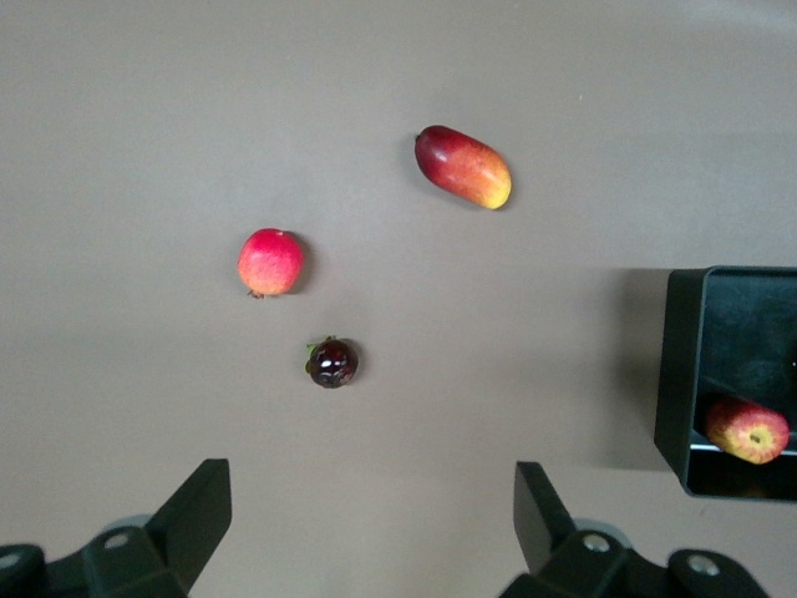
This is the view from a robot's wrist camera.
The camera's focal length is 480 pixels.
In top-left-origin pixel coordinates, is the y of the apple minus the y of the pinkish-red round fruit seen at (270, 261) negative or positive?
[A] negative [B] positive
B
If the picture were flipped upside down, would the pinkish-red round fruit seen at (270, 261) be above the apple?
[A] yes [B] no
B
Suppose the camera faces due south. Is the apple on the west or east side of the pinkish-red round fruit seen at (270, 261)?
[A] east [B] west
B
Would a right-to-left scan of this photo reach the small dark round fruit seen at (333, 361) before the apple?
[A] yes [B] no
B
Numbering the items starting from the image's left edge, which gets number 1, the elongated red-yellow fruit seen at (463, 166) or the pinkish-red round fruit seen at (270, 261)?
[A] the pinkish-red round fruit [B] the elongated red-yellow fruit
A
